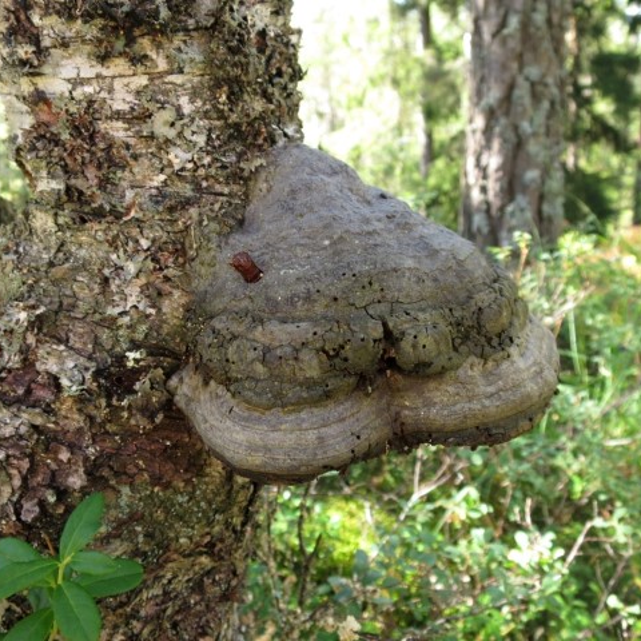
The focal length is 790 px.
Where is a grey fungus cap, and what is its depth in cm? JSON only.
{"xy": [354, 331], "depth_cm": 35.3}
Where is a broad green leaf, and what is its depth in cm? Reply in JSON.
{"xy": [18, 578], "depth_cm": 32.8}
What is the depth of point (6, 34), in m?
0.381
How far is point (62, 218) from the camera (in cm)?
40.0
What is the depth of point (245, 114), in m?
0.415
